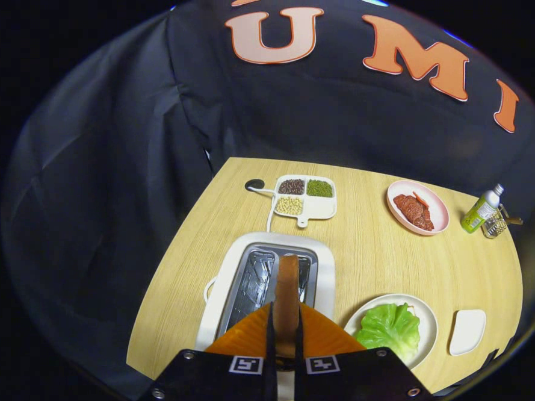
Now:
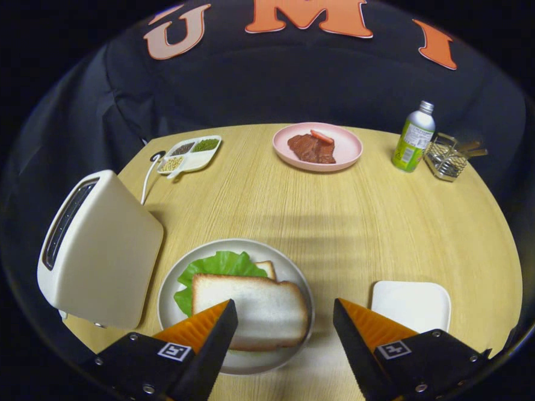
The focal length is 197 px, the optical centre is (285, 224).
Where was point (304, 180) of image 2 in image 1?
[414, 241]
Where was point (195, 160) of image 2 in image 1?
[317, 207]
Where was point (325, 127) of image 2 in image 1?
[420, 189]
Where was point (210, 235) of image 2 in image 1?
[361, 289]
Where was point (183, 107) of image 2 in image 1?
[265, 128]
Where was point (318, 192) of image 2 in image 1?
[425, 252]
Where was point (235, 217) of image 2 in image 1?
[376, 273]
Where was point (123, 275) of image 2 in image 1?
hidden
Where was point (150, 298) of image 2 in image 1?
hidden
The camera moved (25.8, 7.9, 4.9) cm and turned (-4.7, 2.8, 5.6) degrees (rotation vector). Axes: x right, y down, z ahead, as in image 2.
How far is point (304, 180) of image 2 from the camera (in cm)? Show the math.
Match in image 1: (414, 241)
Lens distortion: too large to triangulate
Depth by eye ≈ 37.1 cm
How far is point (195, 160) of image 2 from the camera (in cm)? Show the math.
Match in image 1: (317, 207)
Lens distortion: too large to triangulate
Depth by eye ≈ 40.4 cm
